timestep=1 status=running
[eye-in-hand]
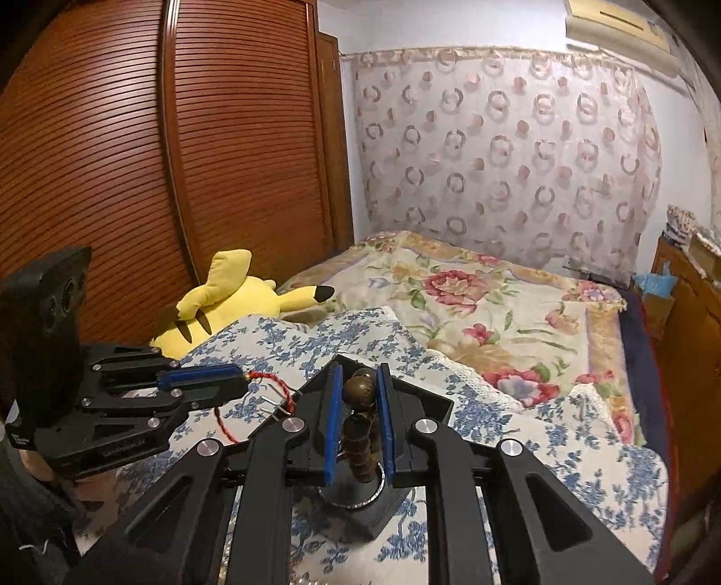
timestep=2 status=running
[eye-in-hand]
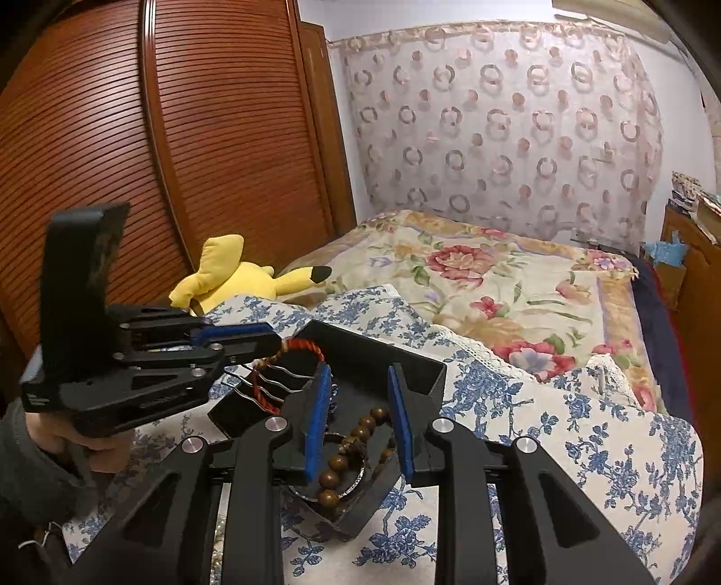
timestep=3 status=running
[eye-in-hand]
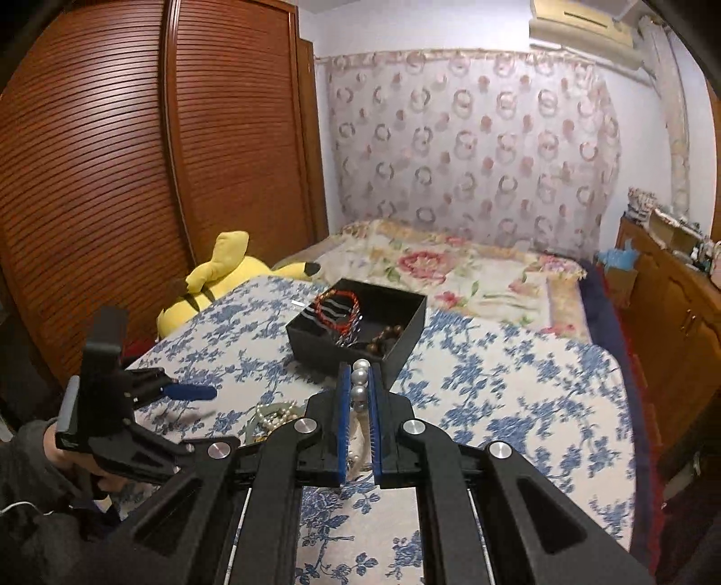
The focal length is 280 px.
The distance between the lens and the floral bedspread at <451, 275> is 1.10 meters.
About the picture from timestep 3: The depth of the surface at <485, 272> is 1.10 meters.
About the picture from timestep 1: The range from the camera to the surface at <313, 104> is 1.01 meters.
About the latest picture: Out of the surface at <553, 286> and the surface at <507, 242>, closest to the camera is the surface at <553, 286>.
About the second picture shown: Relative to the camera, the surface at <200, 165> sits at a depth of 0.73 meters.
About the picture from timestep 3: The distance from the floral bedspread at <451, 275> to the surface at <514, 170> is 1.20 meters.
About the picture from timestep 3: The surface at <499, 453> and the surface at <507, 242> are 2.18 meters apart.
